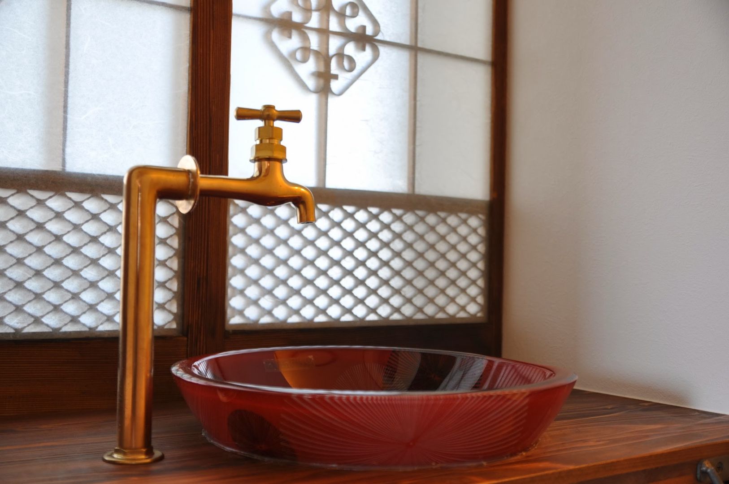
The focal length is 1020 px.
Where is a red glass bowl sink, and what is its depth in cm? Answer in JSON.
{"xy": [370, 404], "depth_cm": 97.7}
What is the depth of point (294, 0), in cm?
150.9
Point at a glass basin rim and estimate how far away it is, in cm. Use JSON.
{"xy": [237, 386], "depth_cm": 101.0}
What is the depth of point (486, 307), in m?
1.689
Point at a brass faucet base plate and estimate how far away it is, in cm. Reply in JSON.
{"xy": [132, 460], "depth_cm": 102.5}
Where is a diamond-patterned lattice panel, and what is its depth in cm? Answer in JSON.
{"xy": [355, 265], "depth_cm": 155.3}
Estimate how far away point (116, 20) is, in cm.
136.5
